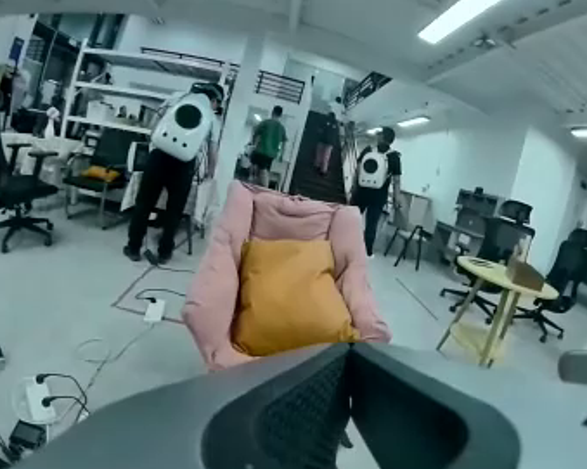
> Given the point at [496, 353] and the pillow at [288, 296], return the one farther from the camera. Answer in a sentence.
When the point at [496, 353] and the pillow at [288, 296] are compared by camera distance, the farther is the point at [496, 353].
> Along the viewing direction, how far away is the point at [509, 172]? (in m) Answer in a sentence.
From the viewpoint of this photo, the point at [509, 172] is 2.800 m away.
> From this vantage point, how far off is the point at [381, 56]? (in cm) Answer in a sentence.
The point at [381, 56] lies at roughly 306.0 cm from the camera.
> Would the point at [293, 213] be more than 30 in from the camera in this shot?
Yes
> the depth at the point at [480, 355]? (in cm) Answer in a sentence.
The distance between the lens and the point at [480, 355] is 110.6 cm.
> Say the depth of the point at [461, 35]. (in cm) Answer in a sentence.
The z-distance from the camera to the point at [461, 35] is 201.1 cm.
